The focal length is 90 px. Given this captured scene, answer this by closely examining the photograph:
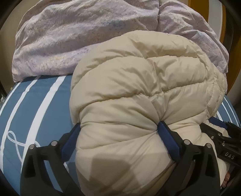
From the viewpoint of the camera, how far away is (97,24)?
18.5 centimetres

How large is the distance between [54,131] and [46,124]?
0.084 ft

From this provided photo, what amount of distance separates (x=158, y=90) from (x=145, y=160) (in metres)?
0.07

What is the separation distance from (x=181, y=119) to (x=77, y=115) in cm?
13.1

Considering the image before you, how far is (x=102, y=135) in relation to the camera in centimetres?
7.4

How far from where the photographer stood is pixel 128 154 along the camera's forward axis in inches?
2.74

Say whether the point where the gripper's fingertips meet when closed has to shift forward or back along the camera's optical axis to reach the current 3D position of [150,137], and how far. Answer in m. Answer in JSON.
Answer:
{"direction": "back", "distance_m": 0.042}

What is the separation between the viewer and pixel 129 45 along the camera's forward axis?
97 millimetres

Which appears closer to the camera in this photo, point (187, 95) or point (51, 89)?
point (187, 95)

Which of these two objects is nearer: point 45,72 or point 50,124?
point 50,124

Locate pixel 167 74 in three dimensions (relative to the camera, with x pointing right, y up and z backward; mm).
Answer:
(53, 26, -91)

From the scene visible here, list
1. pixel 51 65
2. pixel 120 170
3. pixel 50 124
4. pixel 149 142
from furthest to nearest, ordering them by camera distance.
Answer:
pixel 51 65 → pixel 50 124 → pixel 149 142 → pixel 120 170

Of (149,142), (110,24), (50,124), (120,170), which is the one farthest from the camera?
(110,24)

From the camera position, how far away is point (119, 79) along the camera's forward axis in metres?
0.08

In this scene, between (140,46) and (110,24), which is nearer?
(140,46)

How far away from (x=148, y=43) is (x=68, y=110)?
17.6 centimetres

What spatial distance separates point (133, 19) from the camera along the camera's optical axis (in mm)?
182

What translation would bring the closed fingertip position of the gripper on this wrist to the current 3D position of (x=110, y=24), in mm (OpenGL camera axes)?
(-24, 228, -58)

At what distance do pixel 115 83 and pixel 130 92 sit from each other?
16mm

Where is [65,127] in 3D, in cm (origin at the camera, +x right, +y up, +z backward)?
(-9.5, -5.0, -13.7)

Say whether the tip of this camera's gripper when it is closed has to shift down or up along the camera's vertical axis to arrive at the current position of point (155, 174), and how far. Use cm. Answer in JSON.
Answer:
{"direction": "down", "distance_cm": 3.5}

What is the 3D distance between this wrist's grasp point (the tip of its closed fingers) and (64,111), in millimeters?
113

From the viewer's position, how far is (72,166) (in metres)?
0.09

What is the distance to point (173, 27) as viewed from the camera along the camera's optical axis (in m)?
0.20

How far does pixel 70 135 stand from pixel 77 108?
0.100 feet

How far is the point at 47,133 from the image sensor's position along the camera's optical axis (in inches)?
4.74

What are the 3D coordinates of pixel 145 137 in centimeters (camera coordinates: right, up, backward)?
(2.5, -3.9, -8.5)
